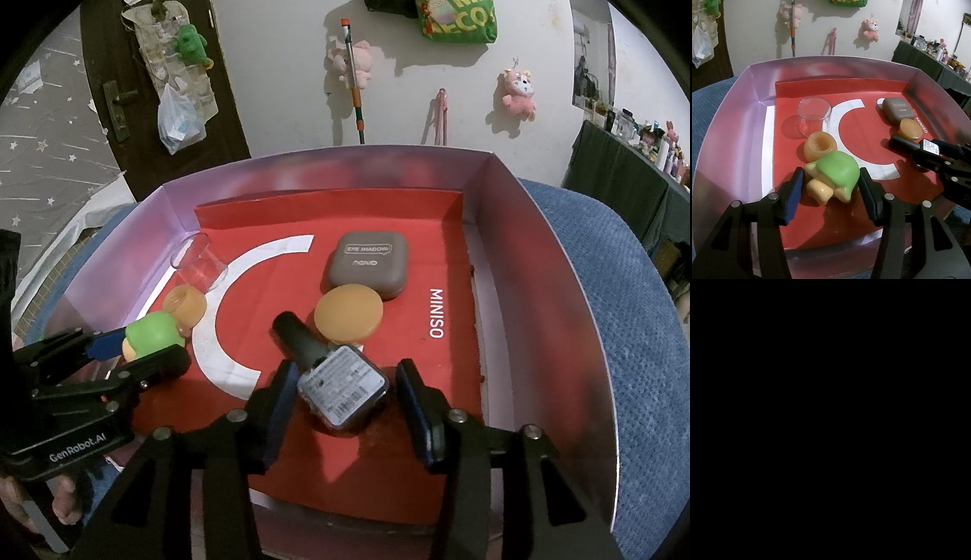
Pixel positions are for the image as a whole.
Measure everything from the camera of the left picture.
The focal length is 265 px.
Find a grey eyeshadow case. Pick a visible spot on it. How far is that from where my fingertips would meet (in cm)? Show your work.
Where the fingertips would meet: at (348, 372), depth ≈ 12.9 cm
Grey eyeshadow case: at (369, 265), depth ≈ 15.7 cm
Ahead = object depth - fingertip depth = 15.7 - 12.9 = 2.8 cm
Right of the fingertips ≈ 1.3 cm
Down from the fingertips ≈ -5.7 cm
Total distance = sqrt(ahead^2 + right^2 + down^2) = sqrt(2.8^2 + 1.3^2 + (-5.7)^2) = 6.5 cm
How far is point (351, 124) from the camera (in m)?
1.11
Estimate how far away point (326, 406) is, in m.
0.10
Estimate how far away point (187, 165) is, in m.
0.88
